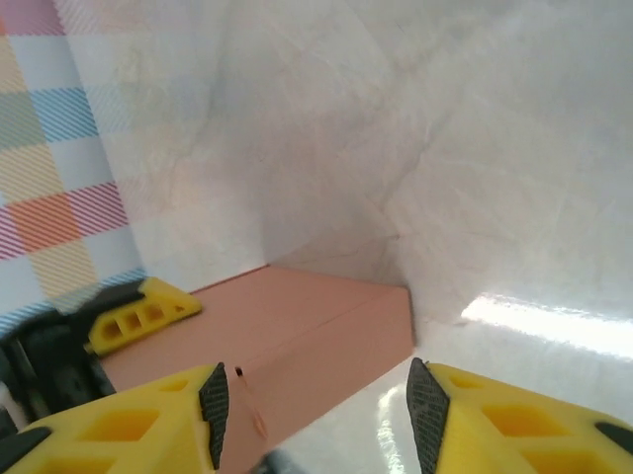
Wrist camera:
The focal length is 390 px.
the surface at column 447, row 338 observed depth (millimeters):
201
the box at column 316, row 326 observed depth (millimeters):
183
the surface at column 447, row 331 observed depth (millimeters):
200
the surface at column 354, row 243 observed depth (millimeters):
235
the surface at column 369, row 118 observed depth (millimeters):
195
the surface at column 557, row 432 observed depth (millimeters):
60
